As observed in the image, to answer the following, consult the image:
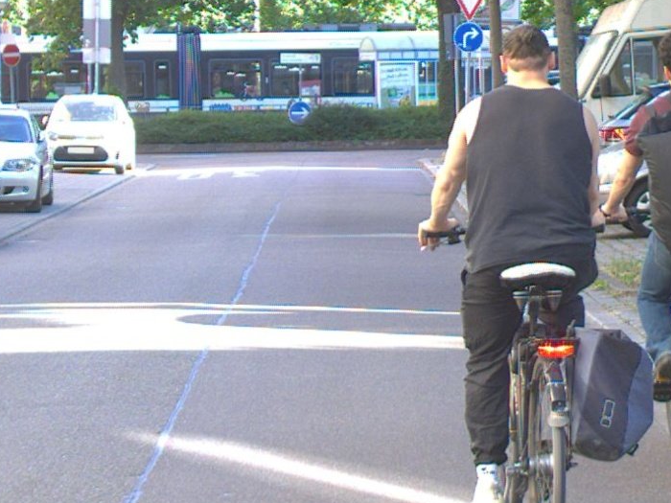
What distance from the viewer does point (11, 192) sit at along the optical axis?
1463 inches

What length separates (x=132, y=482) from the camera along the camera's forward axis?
12846mm

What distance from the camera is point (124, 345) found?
63.1 feet

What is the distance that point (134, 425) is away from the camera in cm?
1477

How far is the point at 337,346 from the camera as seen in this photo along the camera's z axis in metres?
19.1
